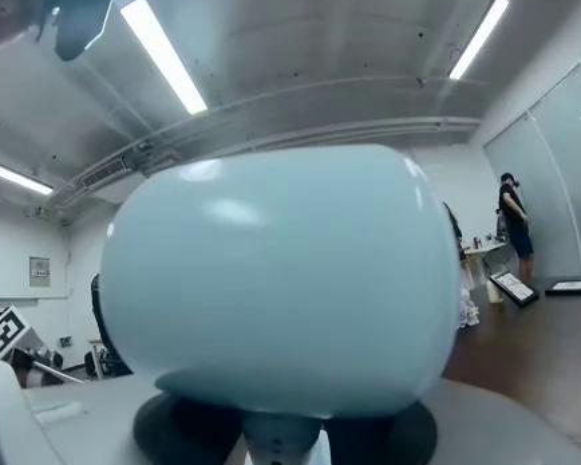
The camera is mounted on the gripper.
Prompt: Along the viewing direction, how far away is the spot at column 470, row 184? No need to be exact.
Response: approximately 2.6 meters

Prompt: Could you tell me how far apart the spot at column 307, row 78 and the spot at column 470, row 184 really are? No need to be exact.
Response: approximately 3.0 meters

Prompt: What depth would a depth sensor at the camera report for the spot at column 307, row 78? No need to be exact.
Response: approximately 2.7 meters

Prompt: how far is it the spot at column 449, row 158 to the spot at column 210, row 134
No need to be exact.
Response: approximately 3.8 meters

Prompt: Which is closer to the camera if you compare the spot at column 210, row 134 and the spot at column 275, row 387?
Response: the spot at column 275, row 387

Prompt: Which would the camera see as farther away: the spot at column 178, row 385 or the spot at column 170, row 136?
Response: the spot at column 170, row 136

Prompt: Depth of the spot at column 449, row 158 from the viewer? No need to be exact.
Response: approximately 2.8 meters

